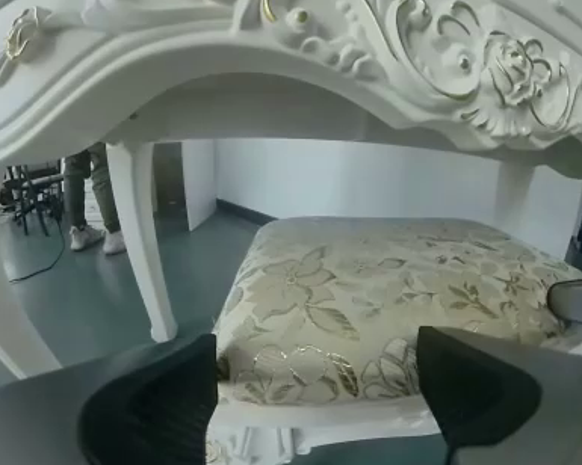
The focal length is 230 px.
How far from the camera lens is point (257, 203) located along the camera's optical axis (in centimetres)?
155.8

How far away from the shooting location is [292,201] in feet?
4.362

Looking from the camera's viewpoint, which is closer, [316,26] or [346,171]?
[316,26]

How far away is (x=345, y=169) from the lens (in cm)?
104.5

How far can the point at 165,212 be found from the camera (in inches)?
77.39

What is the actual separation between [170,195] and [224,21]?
2273mm

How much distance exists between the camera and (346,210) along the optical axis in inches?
42.45

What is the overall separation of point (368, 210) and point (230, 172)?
3.863 feet

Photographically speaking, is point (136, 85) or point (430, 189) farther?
point (430, 189)

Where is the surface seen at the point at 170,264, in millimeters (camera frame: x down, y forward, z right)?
(162, 1071, -599)

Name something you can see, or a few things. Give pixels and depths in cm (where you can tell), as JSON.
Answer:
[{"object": "table", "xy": [136, 236], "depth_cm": 45.8}, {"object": "cushion", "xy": [386, 296]}]

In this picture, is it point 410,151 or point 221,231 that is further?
point 221,231

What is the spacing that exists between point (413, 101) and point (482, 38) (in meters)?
0.057

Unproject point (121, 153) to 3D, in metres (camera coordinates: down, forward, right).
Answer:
(-0.150, 0.381, -0.331)

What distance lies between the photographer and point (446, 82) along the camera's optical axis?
81 mm

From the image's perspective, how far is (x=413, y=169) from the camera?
0.816 m

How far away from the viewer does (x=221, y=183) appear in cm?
187.1

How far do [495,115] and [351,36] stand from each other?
0.086 m
